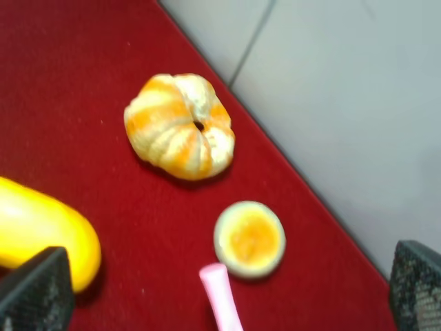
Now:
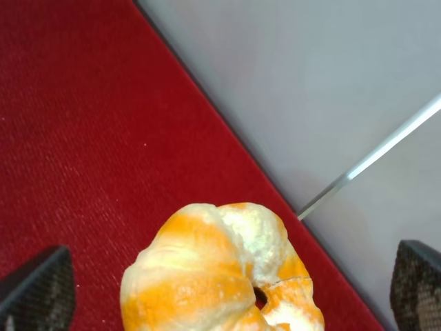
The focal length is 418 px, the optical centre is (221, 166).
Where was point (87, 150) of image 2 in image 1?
[95, 50]
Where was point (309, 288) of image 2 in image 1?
[228, 121]
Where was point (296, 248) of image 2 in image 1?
[223, 102]
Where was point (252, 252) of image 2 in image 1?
[193, 100]
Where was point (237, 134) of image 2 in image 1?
[187, 36]
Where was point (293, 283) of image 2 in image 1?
[218, 118]
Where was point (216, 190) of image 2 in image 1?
[174, 71]
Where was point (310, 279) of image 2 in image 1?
[229, 117]
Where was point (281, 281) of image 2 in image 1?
[211, 117]
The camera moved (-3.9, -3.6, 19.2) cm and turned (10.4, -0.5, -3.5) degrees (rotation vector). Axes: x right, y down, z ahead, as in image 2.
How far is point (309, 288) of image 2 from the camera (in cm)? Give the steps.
Same point in image 1: (228, 121)
Lens distortion: small
Without the rotation = (228, 121) rotated by (-10.4, 0.5, 3.5) degrees = (232, 198)
Disparity in y = 198 - 288 = -90 px
Pixels from centre = 198 - 166 = 32 px
Depth = (focal length · move down - pixels from centre · move ahead) / disparity = (418 · (-3.6) - 32 · 19.2) / (-90) = (-1504.8 - 614.4) / (-90) = -2119.2 / (-90) = 23.5 cm
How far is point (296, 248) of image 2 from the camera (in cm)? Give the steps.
Same point in image 1: (223, 102)
Lens distortion: small
Without the rotation = (223, 102) rotated by (-10.4, 0.5, 3.5) degrees = (228, 179)
Disparity in y = 179 - 248 = -69 px
Pixels from centre = 179 - 166 = 13 px
Depth = (focal length · move down - pixels from centre · move ahead) / disparity = (418 · (-3.6) - 13 · 19.2) / (-69) = (-1504.8 - 249.6) / (-69) = -1754.4 / (-69) = 25.4 cm
